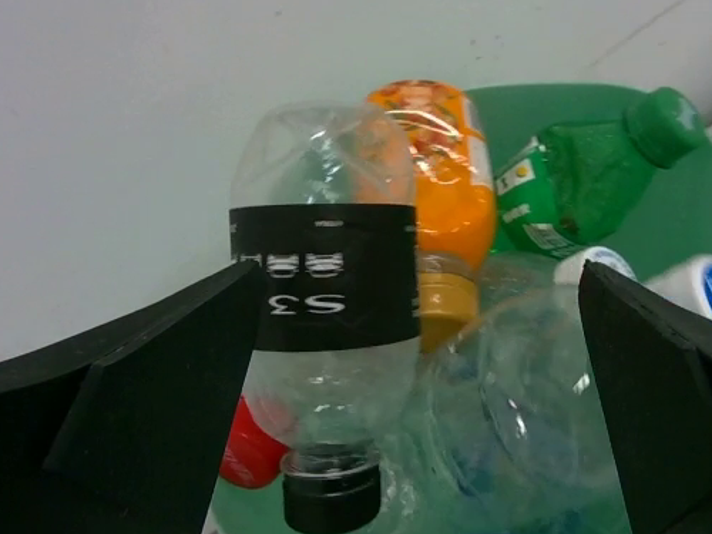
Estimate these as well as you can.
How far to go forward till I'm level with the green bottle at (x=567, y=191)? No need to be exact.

about 9 cm

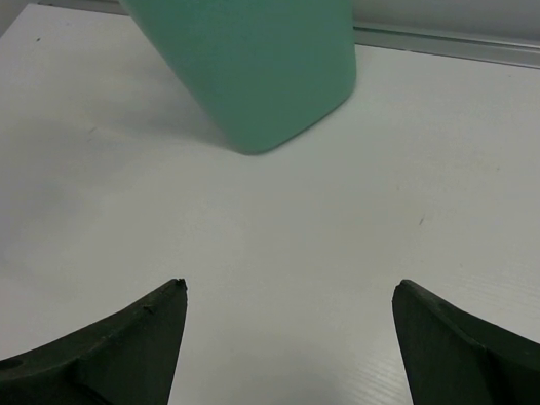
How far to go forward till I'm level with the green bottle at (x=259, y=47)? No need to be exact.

about 27 cm

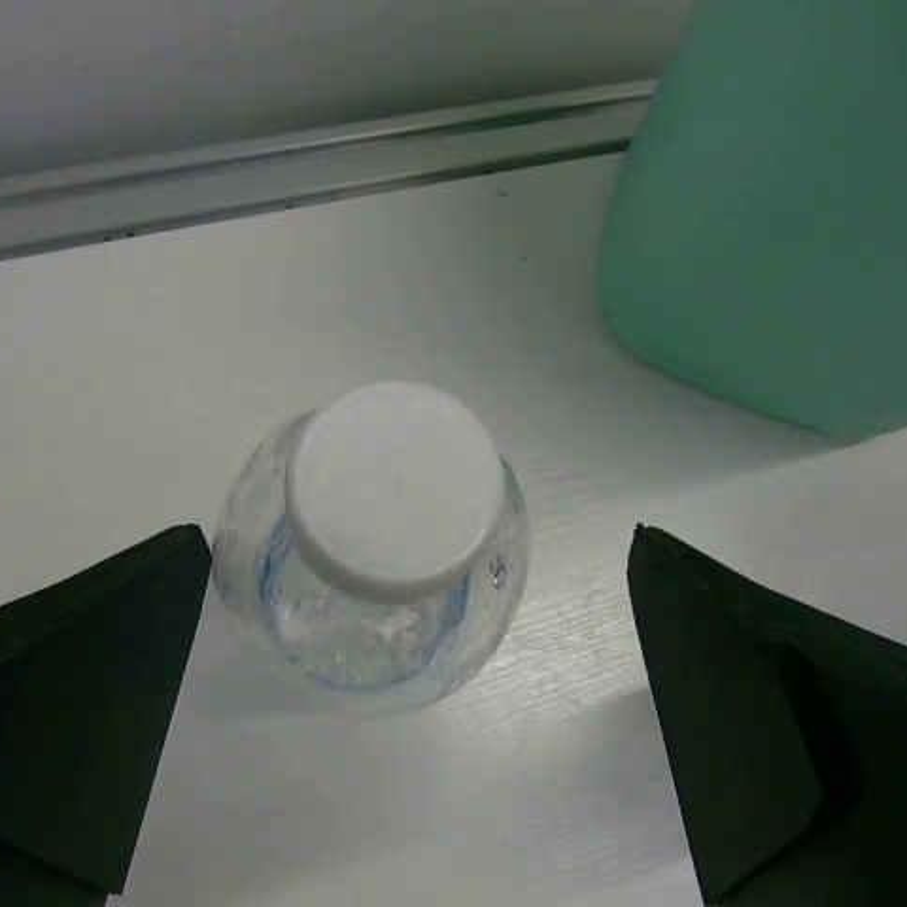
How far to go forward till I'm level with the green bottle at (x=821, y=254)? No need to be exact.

about 12 cm

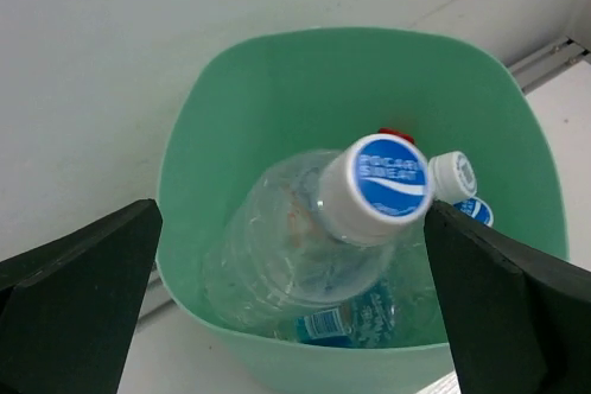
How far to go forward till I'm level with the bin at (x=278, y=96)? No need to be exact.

about 18 cm

